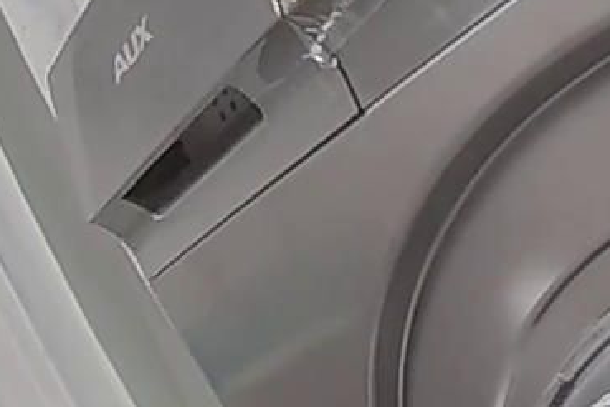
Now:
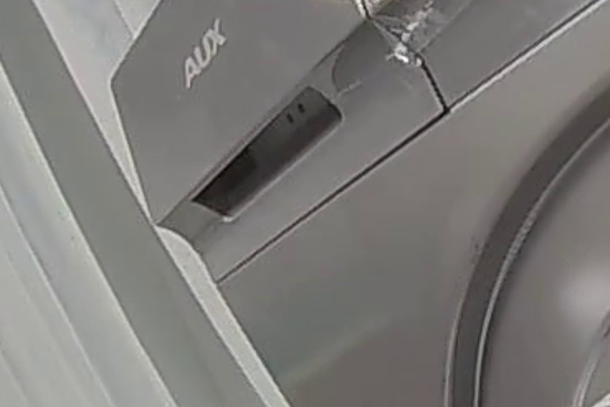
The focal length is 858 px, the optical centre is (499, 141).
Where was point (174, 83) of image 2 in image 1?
[105, 79]
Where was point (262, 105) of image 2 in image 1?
[186, 102]
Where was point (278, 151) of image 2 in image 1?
[207, 148]
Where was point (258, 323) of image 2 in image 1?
[191, 321]
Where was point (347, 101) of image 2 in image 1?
[268, 100]
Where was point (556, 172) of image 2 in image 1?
[470, 176]
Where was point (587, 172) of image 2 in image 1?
[501, 176]
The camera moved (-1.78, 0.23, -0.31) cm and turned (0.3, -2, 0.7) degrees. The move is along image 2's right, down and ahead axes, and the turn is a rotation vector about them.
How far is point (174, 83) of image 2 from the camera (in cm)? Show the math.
Same point in image 1: (105, 79)
Lens distortion: too large to triangulate
Estimated depth ≈ 37.3 cm
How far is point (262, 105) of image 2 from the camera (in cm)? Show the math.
Same point in image 1: (186, 102)
Lens distortion: too large to triangulate
Estimated depth ≈ 32.7 cm
